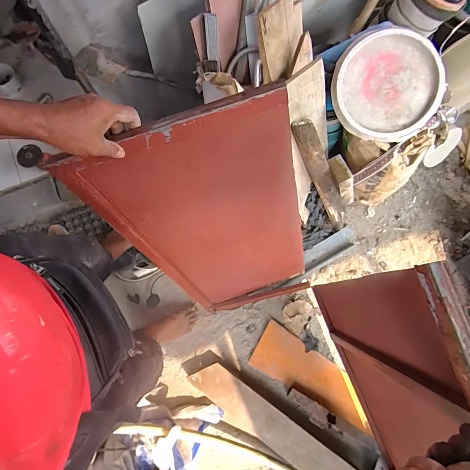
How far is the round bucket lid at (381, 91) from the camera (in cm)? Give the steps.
Opposite edges: (393, 26), (392, 142)
Real size ≈ 36.4 cm
Apparent size = √((393 − 392)² + (142 − 26)²) = 116 px
Focal length ≈ 310 px
Depth = focal length × real size ÷ apparent size = 310 × 36.4 ÷ 116 = 97.3 cm
